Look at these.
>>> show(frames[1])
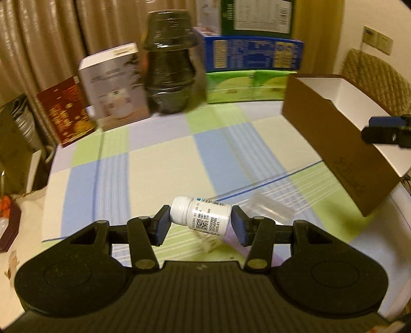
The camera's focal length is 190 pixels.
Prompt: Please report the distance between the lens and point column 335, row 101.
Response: 49cm

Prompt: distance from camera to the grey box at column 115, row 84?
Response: 37cm

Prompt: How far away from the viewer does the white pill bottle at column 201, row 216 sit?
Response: 14cm

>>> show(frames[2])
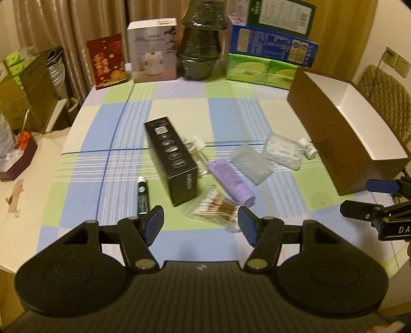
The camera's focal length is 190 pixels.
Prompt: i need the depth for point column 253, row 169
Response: 35cm

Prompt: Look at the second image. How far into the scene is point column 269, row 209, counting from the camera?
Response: 30cm

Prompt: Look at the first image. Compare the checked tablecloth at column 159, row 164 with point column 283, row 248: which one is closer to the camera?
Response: point column 283, row 248

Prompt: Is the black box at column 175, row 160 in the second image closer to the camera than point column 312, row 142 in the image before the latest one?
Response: yes

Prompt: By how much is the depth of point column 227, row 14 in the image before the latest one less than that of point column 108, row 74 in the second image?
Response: 14cm

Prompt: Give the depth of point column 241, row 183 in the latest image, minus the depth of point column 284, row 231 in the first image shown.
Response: 21cm

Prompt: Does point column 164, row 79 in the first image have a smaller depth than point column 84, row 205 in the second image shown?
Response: no

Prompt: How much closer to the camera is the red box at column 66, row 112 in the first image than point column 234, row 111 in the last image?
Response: 11cm

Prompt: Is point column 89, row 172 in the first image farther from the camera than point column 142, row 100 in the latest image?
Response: no

